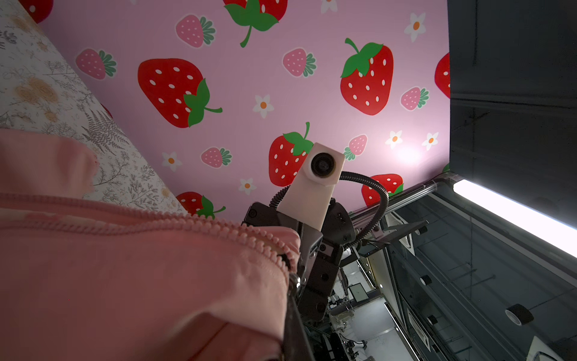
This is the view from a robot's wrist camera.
1. In the actual world, the point at (42,153) is how far from the point at (250,71) (centimetres)? Roughly is fine. Just the number.
46
2. What's the extra depth of the point at (333,138) beyond the point at (41,50) (centimetres)? Roughly is fine. Just the number.
26
3. Let me know the depth of the point at (250,71). I need it in centimetres. Roughly is fine. Just the number.
57
4. quick check: the point at (137,115) or the point at (119,197) closer to cam?
point at (119,197)
5. Depth of the point at (131,202) from the viewer (centimetres)? Roughly is fine. Just the number.
46
6. Is the point at (42,153) at less than 71 centimeters from the camera? Yes or no?
yes
7. Any idea how far the point at (41,50) is from the point at (119,197) (centimetres)? Roughly is fine. Just the number.
32
